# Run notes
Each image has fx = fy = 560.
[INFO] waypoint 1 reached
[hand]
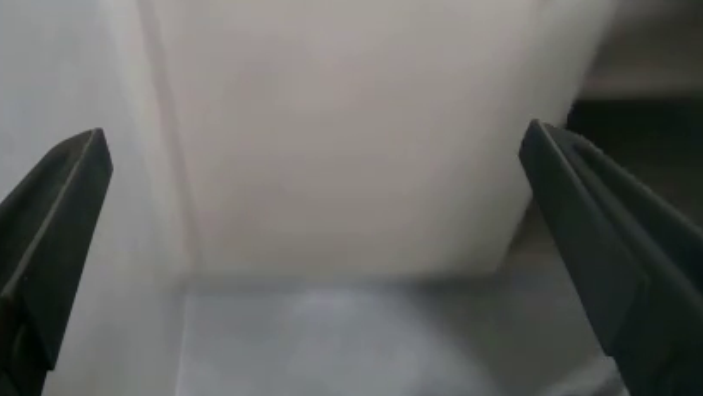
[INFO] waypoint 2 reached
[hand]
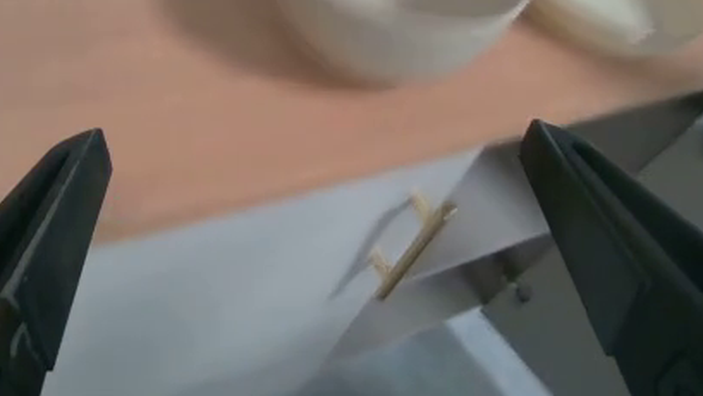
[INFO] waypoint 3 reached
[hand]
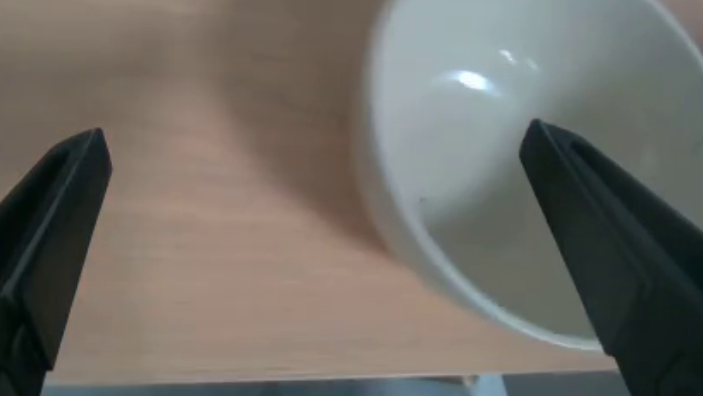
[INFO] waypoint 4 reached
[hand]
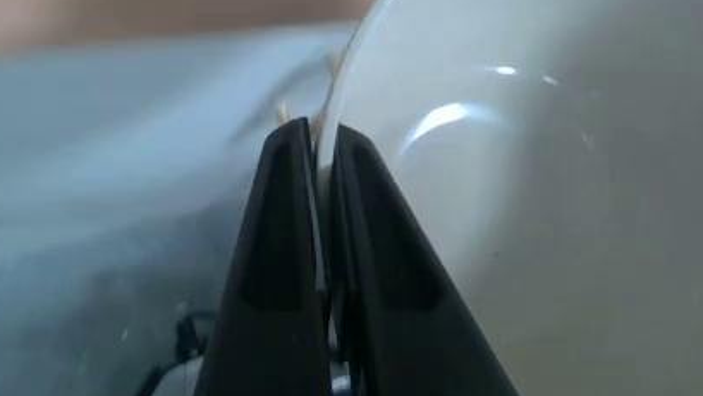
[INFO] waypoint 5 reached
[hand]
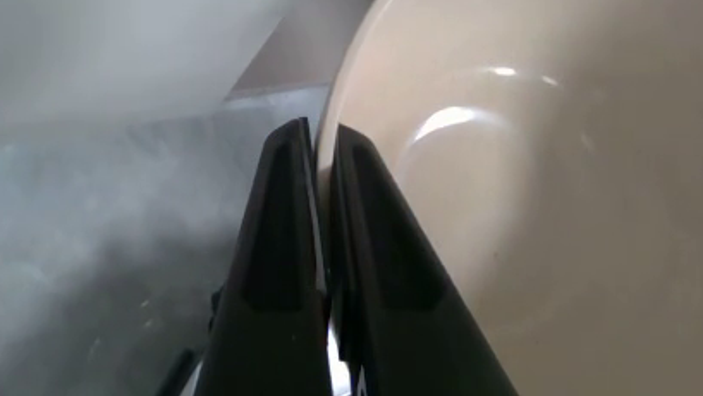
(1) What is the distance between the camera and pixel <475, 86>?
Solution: 6.4 in
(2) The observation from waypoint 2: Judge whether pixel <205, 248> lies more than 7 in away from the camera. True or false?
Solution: true
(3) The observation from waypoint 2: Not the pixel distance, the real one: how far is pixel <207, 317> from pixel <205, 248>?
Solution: 4.6 in
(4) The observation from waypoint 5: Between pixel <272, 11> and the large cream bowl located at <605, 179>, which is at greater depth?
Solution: pixel <272, 11>
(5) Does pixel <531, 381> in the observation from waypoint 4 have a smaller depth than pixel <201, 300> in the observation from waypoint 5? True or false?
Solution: true
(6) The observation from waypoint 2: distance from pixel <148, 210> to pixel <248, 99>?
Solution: 2.9 in
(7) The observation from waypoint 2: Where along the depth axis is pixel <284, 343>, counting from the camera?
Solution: 22.3 in
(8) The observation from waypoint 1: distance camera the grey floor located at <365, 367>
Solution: 29.9 in
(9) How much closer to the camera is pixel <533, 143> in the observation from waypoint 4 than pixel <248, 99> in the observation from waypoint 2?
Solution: 2.9 in
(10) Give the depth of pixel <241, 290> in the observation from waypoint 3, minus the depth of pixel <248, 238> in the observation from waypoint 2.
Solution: -5.0 in
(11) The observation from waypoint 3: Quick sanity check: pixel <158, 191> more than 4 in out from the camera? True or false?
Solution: true
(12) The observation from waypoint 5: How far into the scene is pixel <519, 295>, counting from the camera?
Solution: 6.6 in
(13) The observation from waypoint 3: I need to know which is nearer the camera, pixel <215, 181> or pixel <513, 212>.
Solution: pixel <215, 181>
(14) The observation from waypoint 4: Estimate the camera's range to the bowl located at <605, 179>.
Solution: 6.4 in
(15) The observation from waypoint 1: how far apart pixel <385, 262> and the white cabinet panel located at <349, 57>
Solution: 14.1 in
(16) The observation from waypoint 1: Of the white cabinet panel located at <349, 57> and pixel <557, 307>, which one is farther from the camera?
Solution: pixel <557, 307>
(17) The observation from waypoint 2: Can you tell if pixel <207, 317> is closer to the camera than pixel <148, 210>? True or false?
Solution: false
